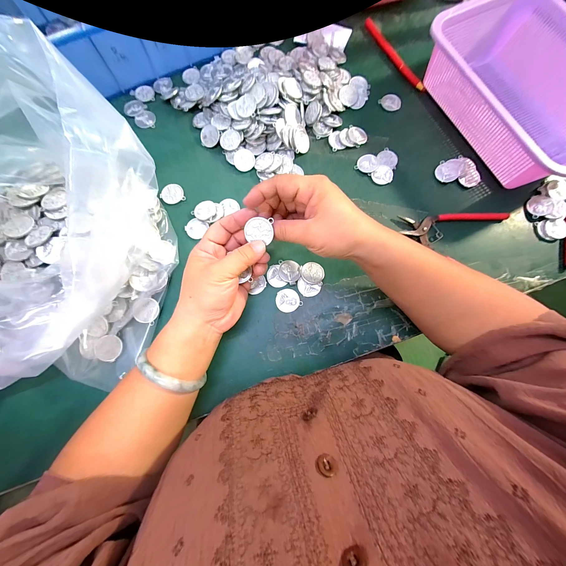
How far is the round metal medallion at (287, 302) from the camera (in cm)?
29.7
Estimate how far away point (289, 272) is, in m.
0.301
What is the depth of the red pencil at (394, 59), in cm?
38.2
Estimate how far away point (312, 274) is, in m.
0.301
